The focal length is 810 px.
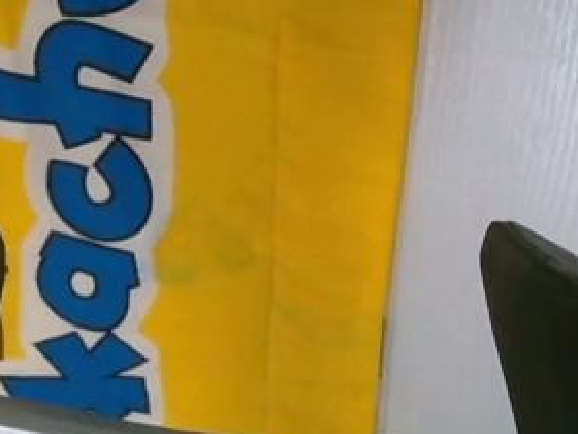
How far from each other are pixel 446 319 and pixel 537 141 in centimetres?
7.9

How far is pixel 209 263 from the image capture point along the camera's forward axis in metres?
0.323

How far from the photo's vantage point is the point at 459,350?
0.321 meters

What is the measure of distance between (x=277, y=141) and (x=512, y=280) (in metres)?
0.166

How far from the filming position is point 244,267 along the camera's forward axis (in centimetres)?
32.1

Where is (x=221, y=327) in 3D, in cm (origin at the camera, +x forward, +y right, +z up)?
(33.6, -2.7, -4.4)

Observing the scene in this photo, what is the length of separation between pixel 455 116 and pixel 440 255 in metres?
0.055

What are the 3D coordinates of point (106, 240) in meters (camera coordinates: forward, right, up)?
(0.328, -0.074, -0.009)

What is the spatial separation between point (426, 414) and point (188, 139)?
5.80 inches

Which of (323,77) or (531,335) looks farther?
(323,77)

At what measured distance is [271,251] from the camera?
0.315m

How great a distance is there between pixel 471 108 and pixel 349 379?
123 mm

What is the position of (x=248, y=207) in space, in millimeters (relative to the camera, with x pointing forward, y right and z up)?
(307, -15, 4)

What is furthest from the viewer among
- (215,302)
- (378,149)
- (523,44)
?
(215,302)

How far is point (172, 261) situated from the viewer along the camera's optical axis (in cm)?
32.6

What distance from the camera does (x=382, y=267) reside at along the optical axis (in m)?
0.307

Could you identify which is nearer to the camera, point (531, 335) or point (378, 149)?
point (531, 335)

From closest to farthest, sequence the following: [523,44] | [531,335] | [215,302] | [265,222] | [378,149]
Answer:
1. [531,335]
2. [523,44]
3. [378,149]
4. [265,222]
5. [215,302]

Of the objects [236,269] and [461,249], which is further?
[236,269]

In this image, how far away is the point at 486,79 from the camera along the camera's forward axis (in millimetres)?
269

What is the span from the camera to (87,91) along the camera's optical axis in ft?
0.979

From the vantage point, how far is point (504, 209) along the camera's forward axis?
290 millimetres

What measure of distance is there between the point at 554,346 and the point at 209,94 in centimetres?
19.2
